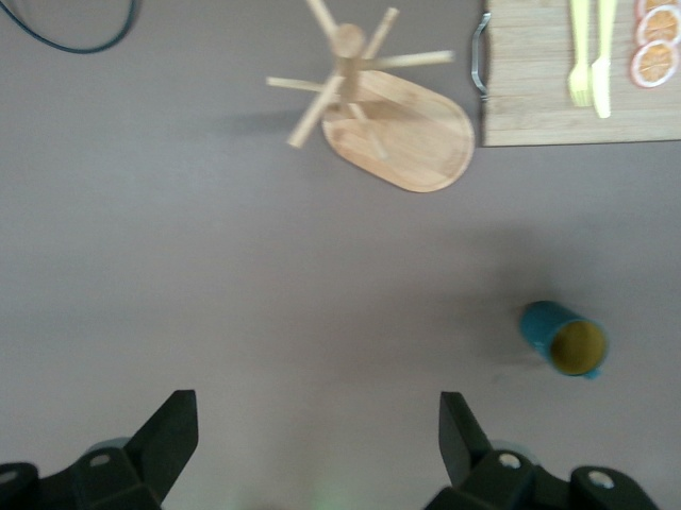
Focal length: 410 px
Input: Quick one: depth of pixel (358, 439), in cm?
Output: I'd estimate 67.9 centimetres.
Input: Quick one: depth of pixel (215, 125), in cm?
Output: I'd estimate 59.6 centimetres.
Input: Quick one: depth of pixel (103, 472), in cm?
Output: I'd estimate 10.1 centimetres.
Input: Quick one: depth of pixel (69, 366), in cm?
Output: I'd estimate 66.5 centimetres.
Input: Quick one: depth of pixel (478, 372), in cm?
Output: I'd estimate 65.5 centimetres.
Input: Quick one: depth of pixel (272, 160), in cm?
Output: I'd estimate 60.4 centimetres.
